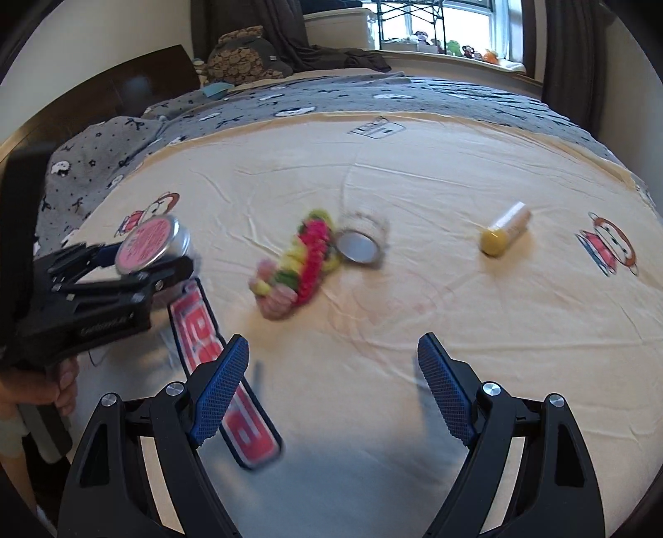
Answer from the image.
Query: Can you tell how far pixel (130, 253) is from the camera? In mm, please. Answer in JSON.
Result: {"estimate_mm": 151}
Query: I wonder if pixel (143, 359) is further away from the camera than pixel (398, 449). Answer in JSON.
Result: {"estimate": true}
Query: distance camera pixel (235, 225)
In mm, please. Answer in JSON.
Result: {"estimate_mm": 224}
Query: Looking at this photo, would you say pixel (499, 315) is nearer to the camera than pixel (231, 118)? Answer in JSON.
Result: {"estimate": true}
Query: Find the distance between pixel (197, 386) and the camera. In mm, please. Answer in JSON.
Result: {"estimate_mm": 75}
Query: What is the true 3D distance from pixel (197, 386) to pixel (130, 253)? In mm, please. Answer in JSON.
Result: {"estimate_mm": 141}
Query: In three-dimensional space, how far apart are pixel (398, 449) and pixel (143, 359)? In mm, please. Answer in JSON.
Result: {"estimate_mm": 173}
